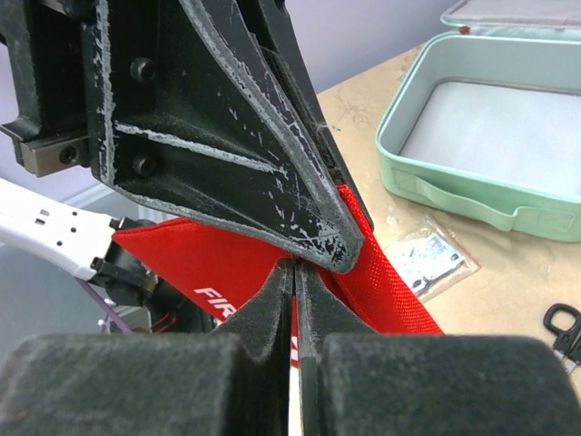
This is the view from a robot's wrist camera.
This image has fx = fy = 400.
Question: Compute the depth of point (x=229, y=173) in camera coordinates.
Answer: 11.6 centimeters

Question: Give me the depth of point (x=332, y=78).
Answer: 69.0 centimeters

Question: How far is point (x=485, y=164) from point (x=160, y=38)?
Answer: 47.7 centimeters

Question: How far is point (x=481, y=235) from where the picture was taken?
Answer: 45.0 centimeters

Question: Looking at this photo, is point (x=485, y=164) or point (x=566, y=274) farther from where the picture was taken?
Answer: point (x=485, y=164)

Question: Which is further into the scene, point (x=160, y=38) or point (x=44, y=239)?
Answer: point (x=44, y=239)

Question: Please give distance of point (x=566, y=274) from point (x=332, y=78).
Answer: 47.1 centimeters

